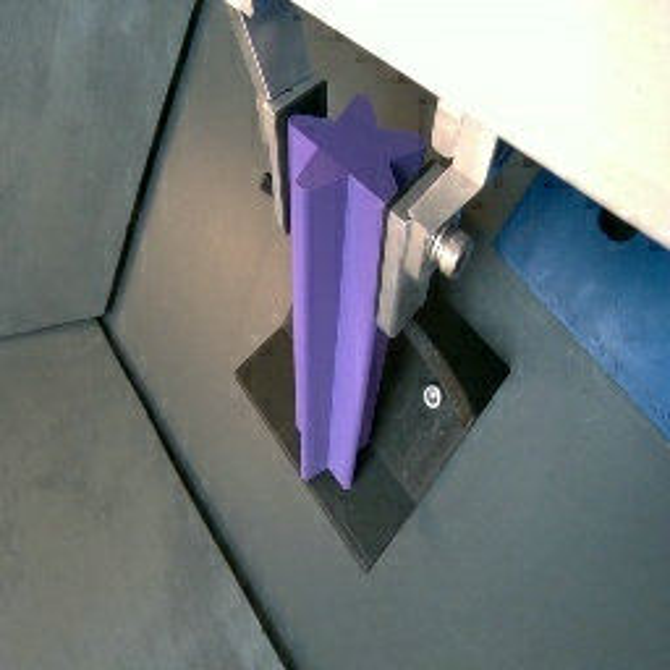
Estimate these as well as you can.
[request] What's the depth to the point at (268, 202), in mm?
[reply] It's 280 millimetres away.
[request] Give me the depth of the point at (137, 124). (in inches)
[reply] Looks like 12.6 inches.
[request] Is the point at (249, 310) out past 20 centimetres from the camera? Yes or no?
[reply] Yes
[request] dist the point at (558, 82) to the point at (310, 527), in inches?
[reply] Around 10.3 inches.
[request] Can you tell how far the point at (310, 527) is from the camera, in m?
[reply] Depth: 0.283 metres.
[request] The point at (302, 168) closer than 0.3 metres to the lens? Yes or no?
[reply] Yes
